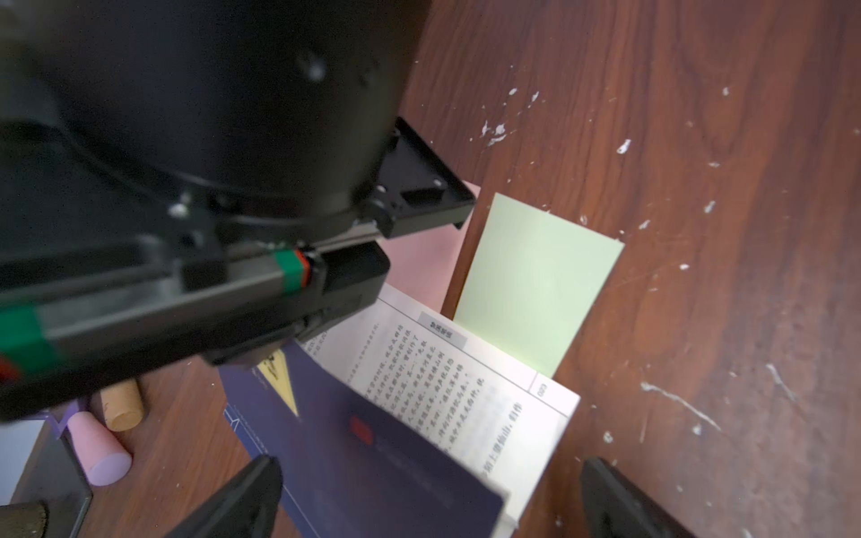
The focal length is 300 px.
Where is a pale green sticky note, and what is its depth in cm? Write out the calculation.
Location: (537, 279)
Opposite edges: (493, 344), (560, 218)
Apparent span = √((560 − 493)² + (344 − 218)²) = 143 px
Actual span ≈ 6.6 cm
Depth = focal length × actual span / apparent span = 300 × 6.6 / 143 = 13.8 cm
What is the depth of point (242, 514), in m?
0.075
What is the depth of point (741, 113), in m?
0.123
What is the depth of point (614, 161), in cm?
14.1
